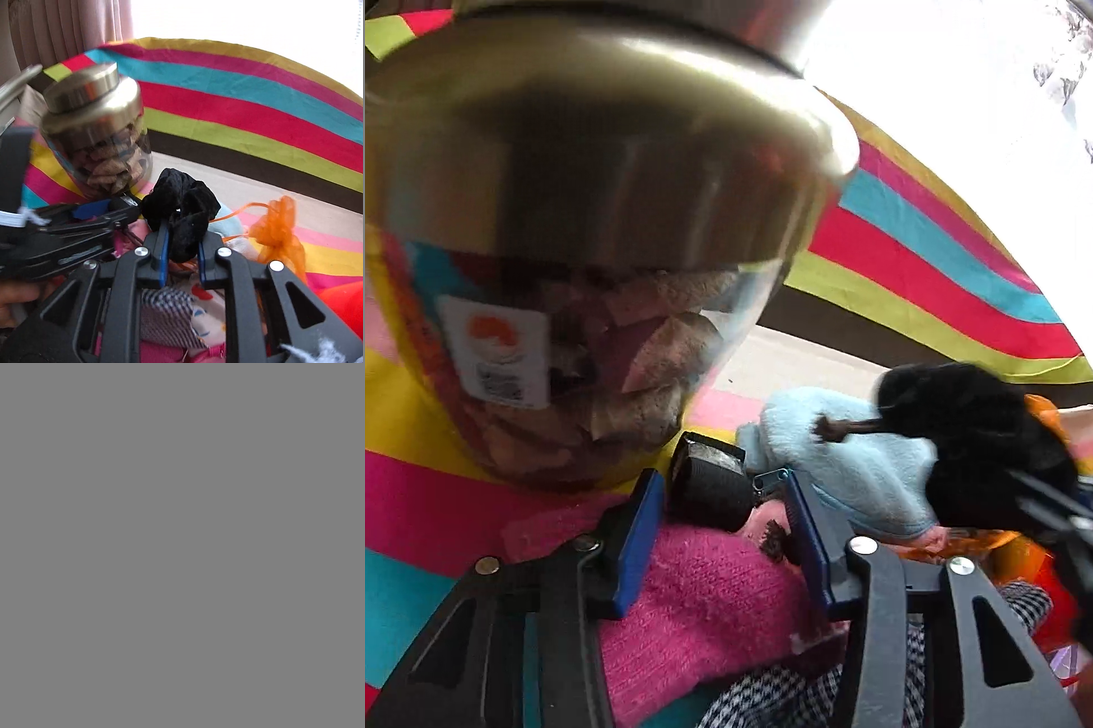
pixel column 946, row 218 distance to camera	33.7cm
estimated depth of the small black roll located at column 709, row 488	10.0cm
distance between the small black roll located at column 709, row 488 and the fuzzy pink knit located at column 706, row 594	3.3cm
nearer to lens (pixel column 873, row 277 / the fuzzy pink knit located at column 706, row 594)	The fuzzy pink knit located at column 706, row 594
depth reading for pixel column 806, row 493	9.9cm
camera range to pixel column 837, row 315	27.0cm
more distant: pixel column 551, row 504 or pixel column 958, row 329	Pixel column 958, row 329
